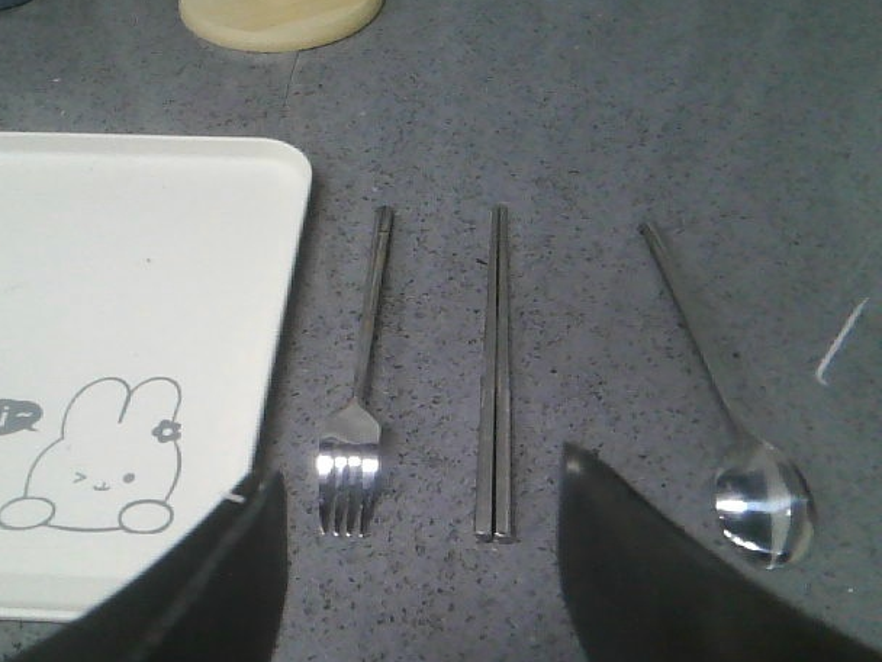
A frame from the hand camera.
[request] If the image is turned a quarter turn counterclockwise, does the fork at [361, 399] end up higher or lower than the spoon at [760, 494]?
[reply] lower
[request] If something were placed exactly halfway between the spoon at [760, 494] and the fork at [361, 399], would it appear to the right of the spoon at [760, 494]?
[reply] no
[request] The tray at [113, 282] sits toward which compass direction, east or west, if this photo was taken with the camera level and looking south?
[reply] east
